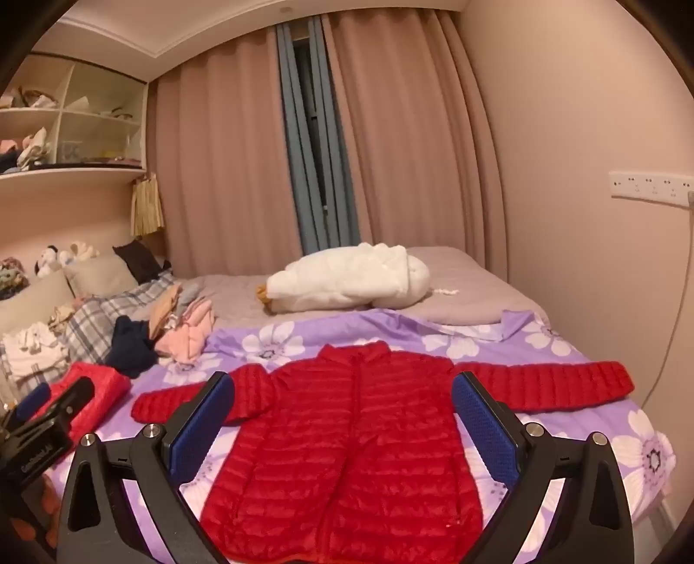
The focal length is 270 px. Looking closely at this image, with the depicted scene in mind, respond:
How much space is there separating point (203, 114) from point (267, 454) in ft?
6.412

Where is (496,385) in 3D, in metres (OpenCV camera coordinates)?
(0.298, 0.173, 0.448)

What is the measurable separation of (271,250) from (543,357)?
150.0cm

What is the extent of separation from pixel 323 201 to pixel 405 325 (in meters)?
1.006

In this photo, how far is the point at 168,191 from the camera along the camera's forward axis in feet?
4.791

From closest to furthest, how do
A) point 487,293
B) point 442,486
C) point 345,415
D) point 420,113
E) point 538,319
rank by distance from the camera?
point 442,486 < point 345,415 < point 538,319 < point 487,293 < point 420,113

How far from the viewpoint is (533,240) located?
3.808 feet

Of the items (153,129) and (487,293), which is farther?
(153,129)

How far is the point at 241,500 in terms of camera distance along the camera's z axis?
0.293m

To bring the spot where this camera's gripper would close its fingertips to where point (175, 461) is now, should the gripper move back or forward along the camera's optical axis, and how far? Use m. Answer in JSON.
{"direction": "back", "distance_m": 0.072}

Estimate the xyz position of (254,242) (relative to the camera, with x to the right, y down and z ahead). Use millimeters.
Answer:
(-572, -350, 1584)

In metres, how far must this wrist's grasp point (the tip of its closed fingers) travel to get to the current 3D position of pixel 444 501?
0.297

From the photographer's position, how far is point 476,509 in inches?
9.13

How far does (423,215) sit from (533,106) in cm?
91.5

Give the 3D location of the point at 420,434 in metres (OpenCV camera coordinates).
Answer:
(0.124, 0.224, 0.388)

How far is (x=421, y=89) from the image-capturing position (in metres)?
1.190

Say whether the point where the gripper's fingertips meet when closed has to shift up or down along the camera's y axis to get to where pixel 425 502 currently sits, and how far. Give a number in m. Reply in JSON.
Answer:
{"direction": "down", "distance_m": 0.233}

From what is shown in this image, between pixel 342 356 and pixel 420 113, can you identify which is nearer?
pixel 342 356

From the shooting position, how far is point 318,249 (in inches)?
60.74

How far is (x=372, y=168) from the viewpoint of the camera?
1.383 m

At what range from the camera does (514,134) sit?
3.450 feet

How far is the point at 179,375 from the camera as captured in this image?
2.363 feet

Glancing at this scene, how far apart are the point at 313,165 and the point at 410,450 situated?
57.82 inches

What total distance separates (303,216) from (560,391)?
145.5cm

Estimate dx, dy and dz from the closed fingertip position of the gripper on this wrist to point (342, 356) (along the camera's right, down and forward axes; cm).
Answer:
(-1.0, 11.1, 53.8)

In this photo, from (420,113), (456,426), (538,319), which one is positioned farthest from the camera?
(420,113)

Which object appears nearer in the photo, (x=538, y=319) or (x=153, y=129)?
(x=538, y=319)
